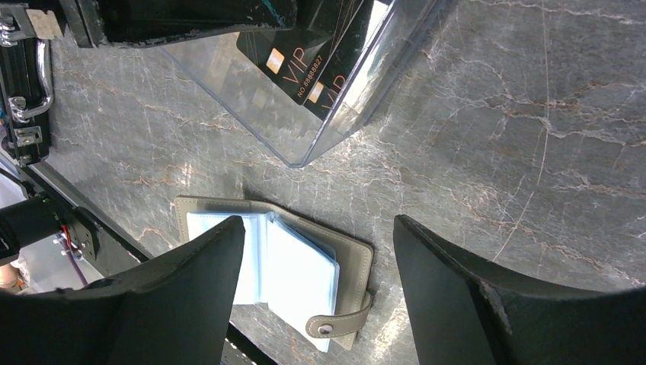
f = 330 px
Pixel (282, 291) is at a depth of 25.6 cm.
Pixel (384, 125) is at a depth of 18.1 cm.
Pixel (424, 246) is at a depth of 10.5 cm.
